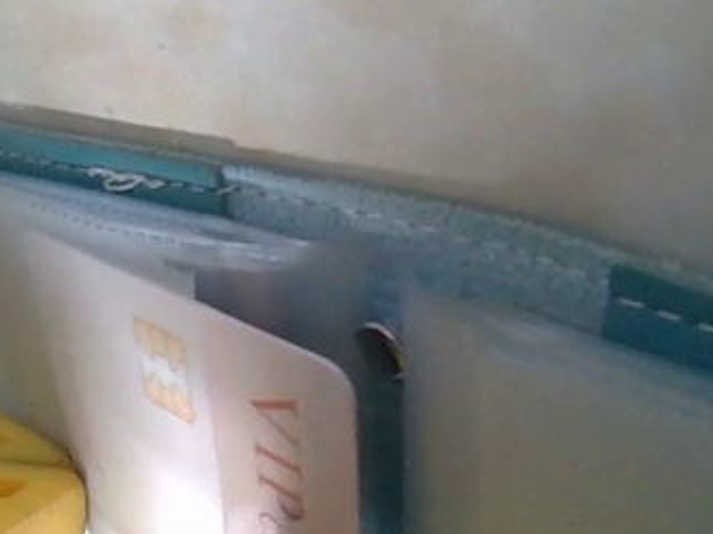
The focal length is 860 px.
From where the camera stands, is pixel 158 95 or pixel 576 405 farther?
pixel 158 95

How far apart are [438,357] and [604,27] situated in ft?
0.10

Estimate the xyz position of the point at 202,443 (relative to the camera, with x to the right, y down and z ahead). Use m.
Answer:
(-0.018, 0.020, 0.097)

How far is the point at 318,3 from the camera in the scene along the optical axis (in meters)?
0.08

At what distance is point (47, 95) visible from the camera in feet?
0.34

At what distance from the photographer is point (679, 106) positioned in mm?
66

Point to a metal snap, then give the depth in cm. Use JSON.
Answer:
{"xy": [377, 351], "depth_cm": 8.3}

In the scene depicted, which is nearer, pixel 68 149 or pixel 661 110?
pixel 661 110

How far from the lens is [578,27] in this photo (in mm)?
68

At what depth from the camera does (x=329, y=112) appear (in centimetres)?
8.3

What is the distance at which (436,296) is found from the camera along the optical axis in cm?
7.7

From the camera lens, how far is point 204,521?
103 mm

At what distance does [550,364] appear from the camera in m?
0.07

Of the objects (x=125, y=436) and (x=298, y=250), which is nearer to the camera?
(x=298, y=250)

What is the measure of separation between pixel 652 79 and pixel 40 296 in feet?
0.25

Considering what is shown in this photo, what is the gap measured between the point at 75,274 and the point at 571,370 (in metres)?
0.06

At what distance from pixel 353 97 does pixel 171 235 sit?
0.03 meters

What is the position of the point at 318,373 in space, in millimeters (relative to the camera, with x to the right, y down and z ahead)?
(-4, 10, 82)
